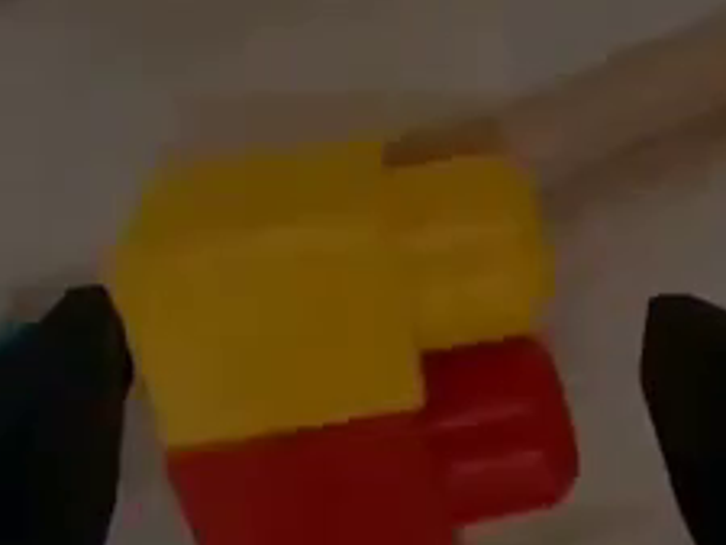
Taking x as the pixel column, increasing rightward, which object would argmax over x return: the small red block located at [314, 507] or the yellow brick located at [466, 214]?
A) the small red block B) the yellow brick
B) the yellow brick
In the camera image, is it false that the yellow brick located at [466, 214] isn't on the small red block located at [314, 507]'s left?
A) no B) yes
A) no
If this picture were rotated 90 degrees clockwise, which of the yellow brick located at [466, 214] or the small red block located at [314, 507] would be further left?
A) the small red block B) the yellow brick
A) the small red block
